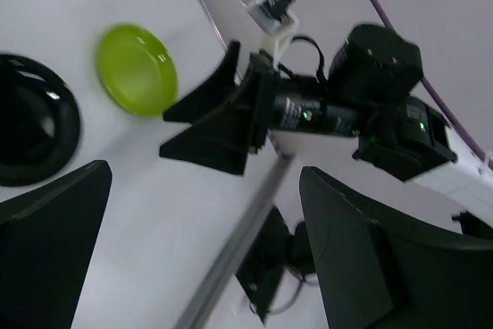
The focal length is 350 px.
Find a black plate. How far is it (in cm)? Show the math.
Location: (7, 114)
Edges: (7, 54), (7, 185)
Apparent size = 185 - 54 = 131 px
True size ≈ 14.3 cm
Depth = focal length · true size / apparent size = 350 · 14.3 / 131 = 38.2 cm
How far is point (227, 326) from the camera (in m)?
0.56
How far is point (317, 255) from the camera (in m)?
0.12
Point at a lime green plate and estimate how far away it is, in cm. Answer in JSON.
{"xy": [137, 69], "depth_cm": 54.9}
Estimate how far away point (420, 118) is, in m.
0.36
